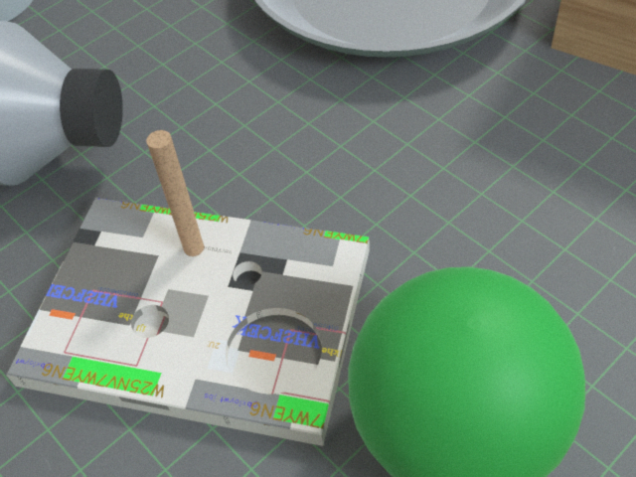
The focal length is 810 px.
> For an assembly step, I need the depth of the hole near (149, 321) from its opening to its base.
0.7 cm.
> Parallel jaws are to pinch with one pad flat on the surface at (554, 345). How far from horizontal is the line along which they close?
53°.
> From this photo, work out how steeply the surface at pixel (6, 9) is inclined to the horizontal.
72°.
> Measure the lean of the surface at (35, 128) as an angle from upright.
15°.
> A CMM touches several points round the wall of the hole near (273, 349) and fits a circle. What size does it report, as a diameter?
3.3 cm.
